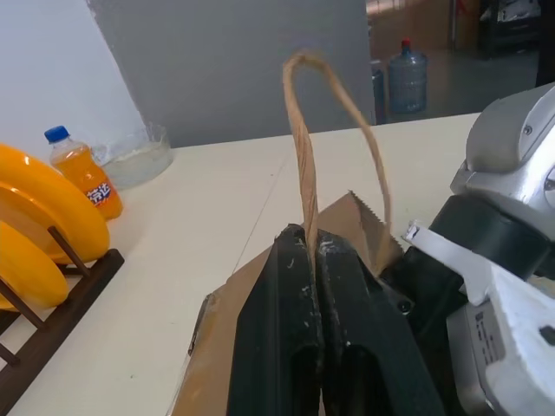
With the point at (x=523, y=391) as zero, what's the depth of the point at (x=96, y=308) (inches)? 11.3 inches, approximately.
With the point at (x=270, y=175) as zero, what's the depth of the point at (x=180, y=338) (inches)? -7.9 inches, approximately.
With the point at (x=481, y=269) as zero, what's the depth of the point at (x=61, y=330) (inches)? 8.5 inches, approximately.
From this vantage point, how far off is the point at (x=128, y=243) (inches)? Maybe 18.6 inches.
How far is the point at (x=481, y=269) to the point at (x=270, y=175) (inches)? Looks like 16.2 inches.
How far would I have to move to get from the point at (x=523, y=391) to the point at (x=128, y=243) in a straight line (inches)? Around 18.4 inches, point to point.
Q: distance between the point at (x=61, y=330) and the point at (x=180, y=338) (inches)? approx 5.2 inches
